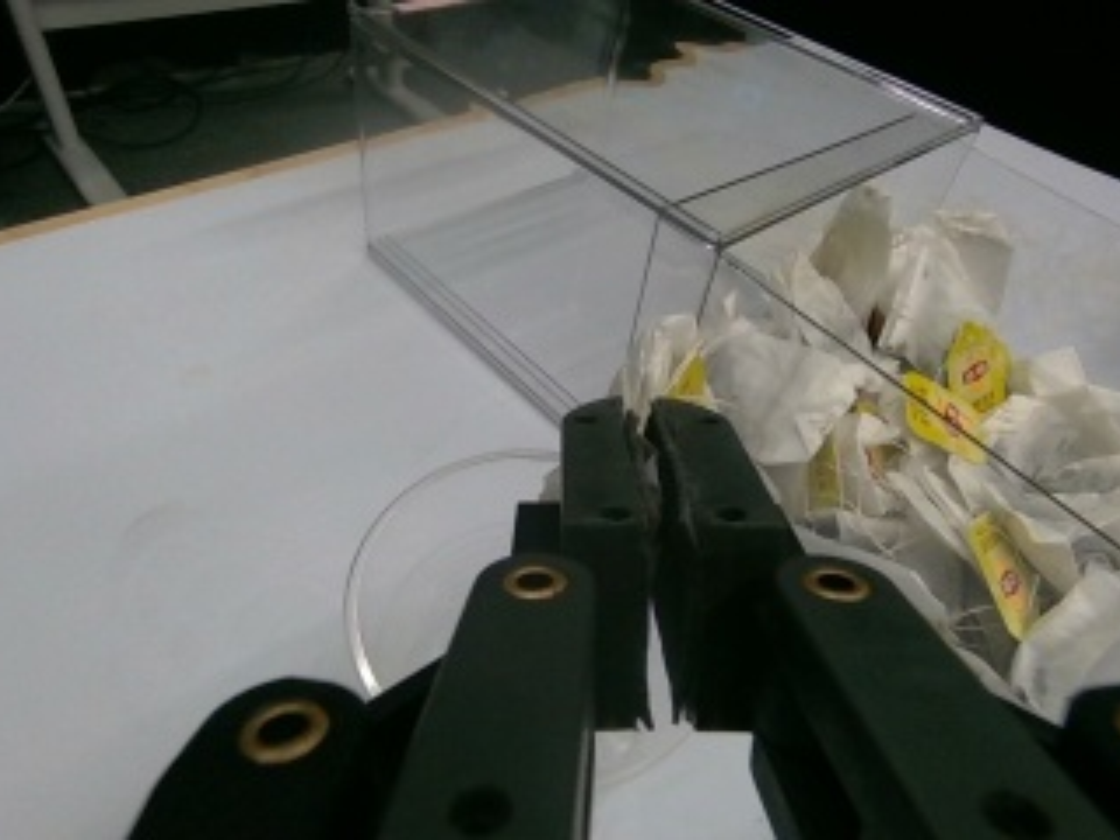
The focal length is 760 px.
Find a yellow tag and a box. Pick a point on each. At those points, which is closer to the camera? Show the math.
Yellow tag: at (1009, 575), depth ~ 20.5 cm
Box: at (617, 110), depth ~ 40.9 cm
Compare the depths: 20.5 < 40.9
Answer: yellow tag
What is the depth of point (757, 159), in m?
0.354
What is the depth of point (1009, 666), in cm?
19.9
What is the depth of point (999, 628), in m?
0.202
